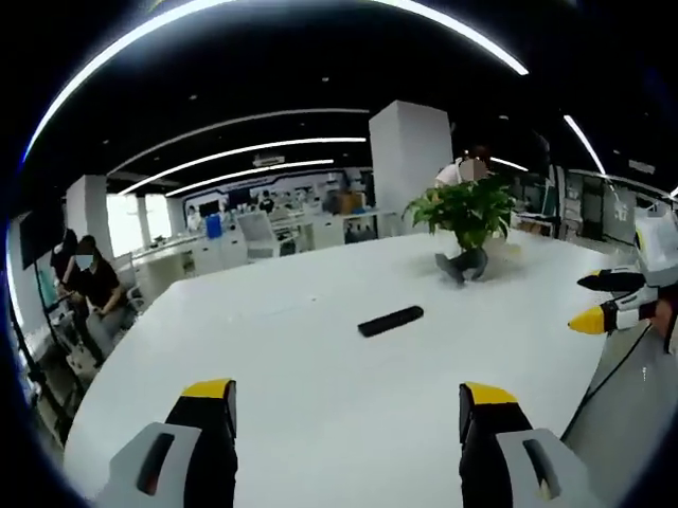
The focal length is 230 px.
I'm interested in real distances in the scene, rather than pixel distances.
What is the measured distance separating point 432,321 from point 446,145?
11.628ft

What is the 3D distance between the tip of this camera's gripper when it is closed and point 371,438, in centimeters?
17.9

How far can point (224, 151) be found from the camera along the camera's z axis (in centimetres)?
382.5

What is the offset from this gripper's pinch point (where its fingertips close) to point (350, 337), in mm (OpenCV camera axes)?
(1, 76, 307)

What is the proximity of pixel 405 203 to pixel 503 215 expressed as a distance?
8.835 feet

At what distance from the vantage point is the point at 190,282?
0.896 meters

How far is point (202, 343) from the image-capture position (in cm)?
42.8

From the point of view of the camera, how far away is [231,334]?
1.514 feet

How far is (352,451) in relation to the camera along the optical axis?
202mm

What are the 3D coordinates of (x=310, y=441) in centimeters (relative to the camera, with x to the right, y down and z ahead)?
(-5.0, 20.9, 21.7)

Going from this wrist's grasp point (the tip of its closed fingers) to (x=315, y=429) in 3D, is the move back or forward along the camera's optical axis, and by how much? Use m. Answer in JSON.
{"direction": "forward", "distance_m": 0.112}

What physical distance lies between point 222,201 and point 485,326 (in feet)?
19.131

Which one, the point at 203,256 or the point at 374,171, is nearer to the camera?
the point at 203,256

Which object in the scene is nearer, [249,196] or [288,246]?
[288,246]

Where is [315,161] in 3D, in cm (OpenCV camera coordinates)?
(-92.3, -288.3, 521.7)

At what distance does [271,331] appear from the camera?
47.1 cm

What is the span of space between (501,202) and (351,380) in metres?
0.666

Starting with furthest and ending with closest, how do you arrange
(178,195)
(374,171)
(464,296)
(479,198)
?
(178,195), (374,171), (479,198), (464,296)

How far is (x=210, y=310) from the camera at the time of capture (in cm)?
58.9

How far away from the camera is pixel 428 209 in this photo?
2.236ft

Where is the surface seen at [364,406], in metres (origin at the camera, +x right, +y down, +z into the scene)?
(0.019, 0.183, 0.268)

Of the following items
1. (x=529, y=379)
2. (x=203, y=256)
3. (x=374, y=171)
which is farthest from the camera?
(x=374, y=171)

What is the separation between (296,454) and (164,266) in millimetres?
3355

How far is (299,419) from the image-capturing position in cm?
25.2

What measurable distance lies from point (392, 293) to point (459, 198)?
36.9 centimetres

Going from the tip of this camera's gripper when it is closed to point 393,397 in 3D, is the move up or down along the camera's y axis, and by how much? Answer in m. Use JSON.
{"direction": "down", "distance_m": 0.124}

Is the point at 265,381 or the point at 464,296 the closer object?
the point at 265,381
